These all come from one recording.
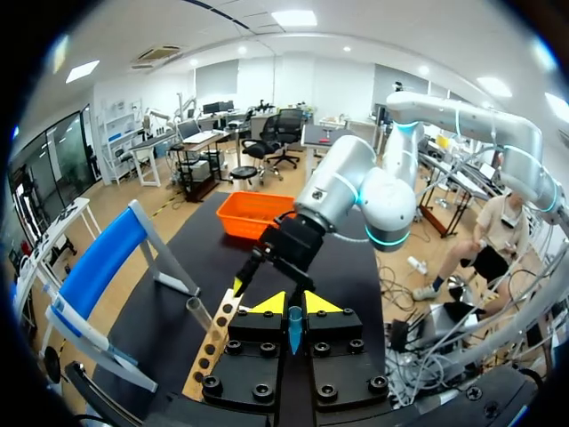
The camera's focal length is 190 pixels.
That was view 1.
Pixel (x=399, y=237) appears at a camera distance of 31.4 centimetres.
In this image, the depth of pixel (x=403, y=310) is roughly 114.5 centimetres.
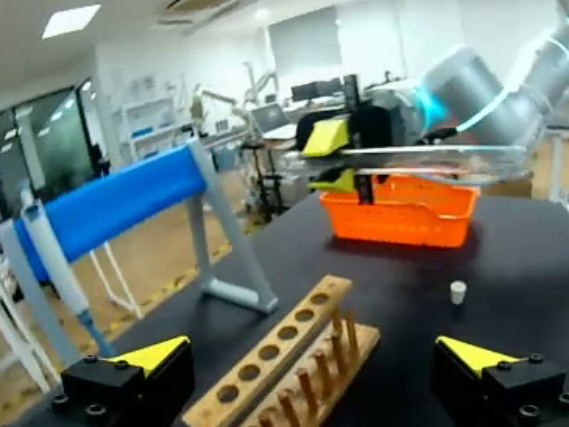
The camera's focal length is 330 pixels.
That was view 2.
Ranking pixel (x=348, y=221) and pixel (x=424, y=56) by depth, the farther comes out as pixel (x=424, y=56).
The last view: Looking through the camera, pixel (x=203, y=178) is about 45.1 centimetres away.
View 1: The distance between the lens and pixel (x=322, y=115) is 437.4 centimetres.
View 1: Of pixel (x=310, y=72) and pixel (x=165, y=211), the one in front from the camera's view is pixel (x=165, y=211).
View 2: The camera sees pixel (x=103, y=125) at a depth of 444.2 centimetres.
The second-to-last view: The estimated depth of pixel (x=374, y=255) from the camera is 56.7 centimetres.
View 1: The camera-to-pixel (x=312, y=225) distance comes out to 30.7 centimetres.
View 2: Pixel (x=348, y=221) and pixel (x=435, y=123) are 26.9 centimetres apart.
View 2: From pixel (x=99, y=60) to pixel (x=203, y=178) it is 482.2 centimetres.
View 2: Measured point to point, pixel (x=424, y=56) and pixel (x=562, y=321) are 515.9 centimetres apart.
